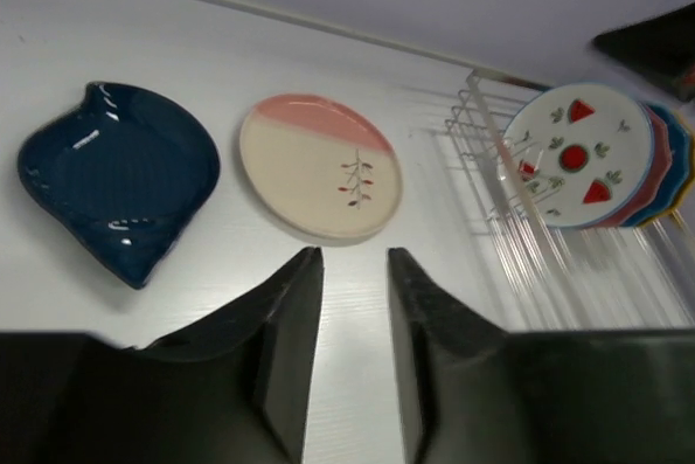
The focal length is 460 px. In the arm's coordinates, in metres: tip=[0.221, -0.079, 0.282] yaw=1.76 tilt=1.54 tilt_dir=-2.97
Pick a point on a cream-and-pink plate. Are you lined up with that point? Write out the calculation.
Cream-and-pink plate: at (320, 166)
Spot straight below the gripper: (205, 419)
Gap right in the picture ≈ 0.074 m
Gap up in the picture ≈ 0.280 m
Picture right, in the arm's axes = (cos(yaw), sin(yaw)) = (cos(1.76), sin(1.76)) = (-0.188, 0.982)
Picture up, in the arm's axes = (-sin(yaw), cos(yaw)) = (-0.982, -0.188)
Move = gap right * picture right + gap up * picture up = 0.074 * (-0.188, 0.982) + 0.280 * (-0.982, -0.188) = (-0.289, 0.020) m
Target = tip + move = (0.221, -0.079) + (-0.289, 0.020) = (-0.068, -0.059) m
Distance to move = sqrt((-0.289)^2 + 0.020^2) = 0.290 m
Lined up (within 0.02 m)? 0.290 >= 0.02, so no
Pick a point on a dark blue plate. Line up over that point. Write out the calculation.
Dark blue plate: at (117, 175)
Spot straight below the gripper: (205, 419)
Gap right in the picture ≈ -0.117 m
Gap up in the picture ≈ 0.186 m
Picture right, in the arm's axes = (cos(yaw), sin(yaw)) = (cos(1.76), sin(1.76)) = (-0.188, 0.982)
Picture up, in the arm's axes = (-sin(yaw), cos(yaw)) = (-0.982, -0.188)
Move = gap right * picture right + gap up * picture up = -0.117 * (-0.188, 0.982) + 0.186 * (-0.982, -0.188) = (-0.161, -0.150) m
Target = tip + move = (0.221, -0.079) + (-0.161, -0.150) = (0.060, -0.229) m
Distance to move = sqrt((-0.161)^2 + (-0.150)^2) = 0.220 m
Lined up before the move (within 0.02 m)? 0.220 >= 0.02, so no
